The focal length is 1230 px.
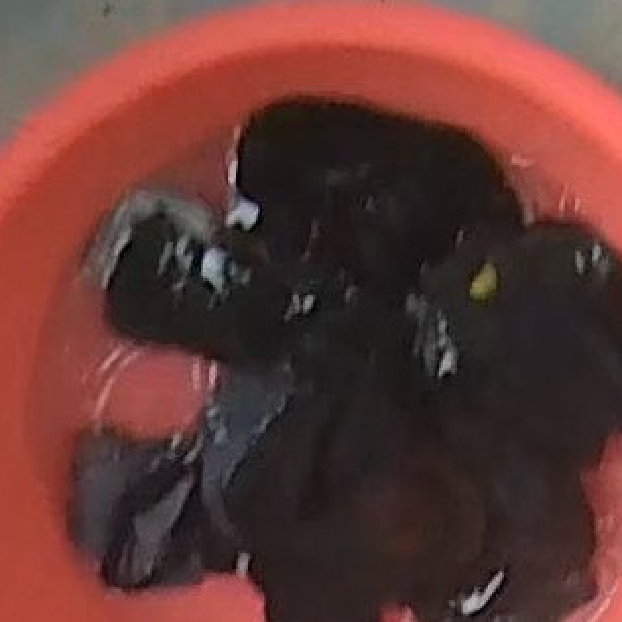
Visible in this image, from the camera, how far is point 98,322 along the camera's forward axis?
22.59 inches

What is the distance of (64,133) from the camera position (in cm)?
51.1

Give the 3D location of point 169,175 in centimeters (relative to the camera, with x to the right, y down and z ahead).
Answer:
(-6.2, -5.9, 55.3)

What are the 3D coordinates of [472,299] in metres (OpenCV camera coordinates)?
(0.071, -0.004, 0.541)

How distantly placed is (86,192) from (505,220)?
0.602 ft

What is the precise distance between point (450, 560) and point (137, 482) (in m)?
0.154

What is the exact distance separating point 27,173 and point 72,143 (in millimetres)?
22

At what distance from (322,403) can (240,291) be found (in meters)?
0.066

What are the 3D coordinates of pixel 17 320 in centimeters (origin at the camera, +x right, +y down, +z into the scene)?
(-12.9, 0.5, 54.6)

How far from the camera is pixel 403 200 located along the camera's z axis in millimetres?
554

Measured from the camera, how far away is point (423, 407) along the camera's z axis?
0.551 metres

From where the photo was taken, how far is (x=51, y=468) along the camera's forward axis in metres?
0.574

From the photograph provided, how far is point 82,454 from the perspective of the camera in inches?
22.87

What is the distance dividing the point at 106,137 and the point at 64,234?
0.049 meters

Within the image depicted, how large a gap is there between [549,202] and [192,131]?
0.536 ft

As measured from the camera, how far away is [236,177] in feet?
1.825

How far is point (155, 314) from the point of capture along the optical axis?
58.1cm

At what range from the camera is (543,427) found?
1.737ft
